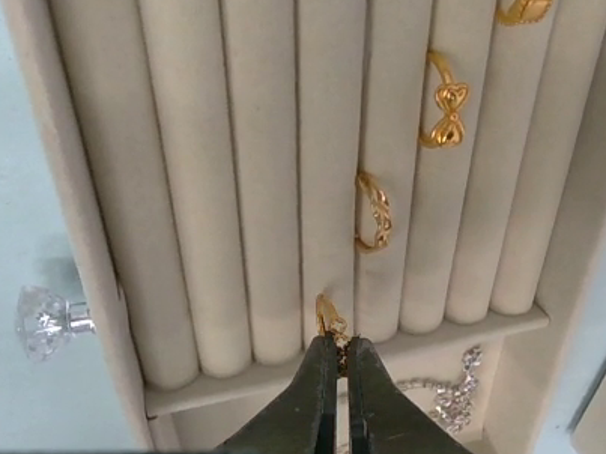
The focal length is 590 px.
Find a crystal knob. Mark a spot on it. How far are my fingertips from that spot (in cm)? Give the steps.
Where the fingertips would meet: pixel (343, 345), depth ≈ 14.9 cm
Crystal knob: pixel (48, 320), depth ≈ 13.4 cm
Forward = object depth − fingertip depth = 13.4 − 14.9 = -1.5 cm
Right of the fingertips ≈ -6.8 cm
Down from the fingertips ≈ -0.7 cm
Total distance = √(forward² + right² + down²) = √((-1.5)² + (-6.8)² + (-0.7)²) = 7.0 cm
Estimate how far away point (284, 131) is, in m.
0.129
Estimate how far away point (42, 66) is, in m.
0.095
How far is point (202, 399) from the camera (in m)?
0.159
